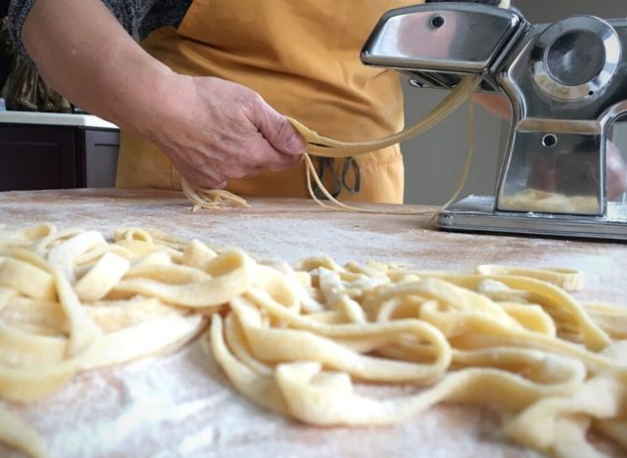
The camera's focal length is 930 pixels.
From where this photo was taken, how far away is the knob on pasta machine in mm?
612 mm
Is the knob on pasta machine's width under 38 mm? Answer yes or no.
no
